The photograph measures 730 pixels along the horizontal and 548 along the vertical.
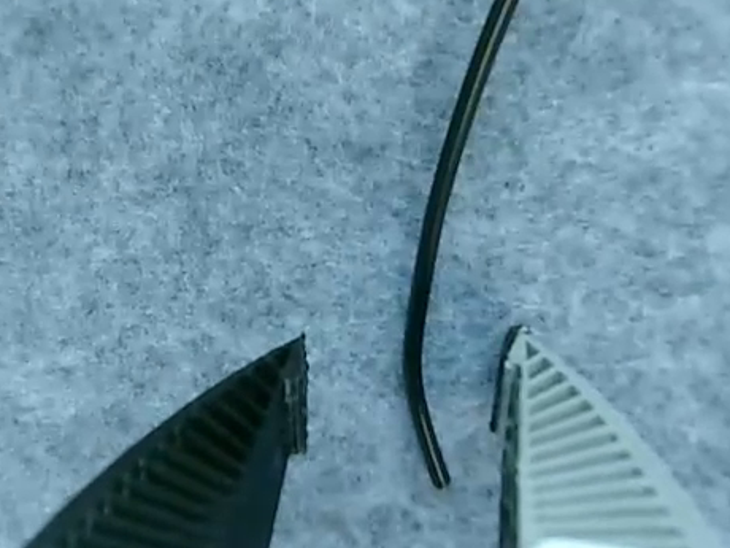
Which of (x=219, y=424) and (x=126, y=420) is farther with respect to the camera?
(x=126, y=420)

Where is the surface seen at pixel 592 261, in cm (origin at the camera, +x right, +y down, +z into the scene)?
(3.7, -0.2, 11.6)

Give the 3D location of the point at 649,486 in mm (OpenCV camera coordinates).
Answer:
(34, 26, 89)

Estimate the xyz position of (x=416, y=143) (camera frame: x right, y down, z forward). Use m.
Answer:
(0.009, -0.022, 0.118)

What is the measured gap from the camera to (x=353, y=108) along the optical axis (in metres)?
0.119

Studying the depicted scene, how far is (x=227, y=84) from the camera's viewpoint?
123mm

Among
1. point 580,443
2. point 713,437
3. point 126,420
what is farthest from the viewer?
point 126,420

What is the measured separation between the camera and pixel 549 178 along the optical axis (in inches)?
4.51

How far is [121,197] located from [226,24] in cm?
3.8

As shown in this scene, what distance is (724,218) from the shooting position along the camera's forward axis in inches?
4.34

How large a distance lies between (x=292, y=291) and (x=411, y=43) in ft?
0.156

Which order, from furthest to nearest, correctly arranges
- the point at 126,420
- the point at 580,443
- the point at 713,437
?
the point at 126,420 → the point at 713,437 → the point at 580,443

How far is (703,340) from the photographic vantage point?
11.5 cm

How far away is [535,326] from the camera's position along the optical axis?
4.76 inches

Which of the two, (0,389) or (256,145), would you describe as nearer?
(256,145)

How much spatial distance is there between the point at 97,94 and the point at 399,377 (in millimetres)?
75

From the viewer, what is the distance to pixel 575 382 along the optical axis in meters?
0.108

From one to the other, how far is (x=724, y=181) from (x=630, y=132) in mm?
15

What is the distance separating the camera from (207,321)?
0.134m

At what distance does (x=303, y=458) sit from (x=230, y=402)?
1.27 inches

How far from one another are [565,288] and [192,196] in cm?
6.7

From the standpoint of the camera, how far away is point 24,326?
0.144 m

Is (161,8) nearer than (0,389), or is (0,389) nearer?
(161,8)
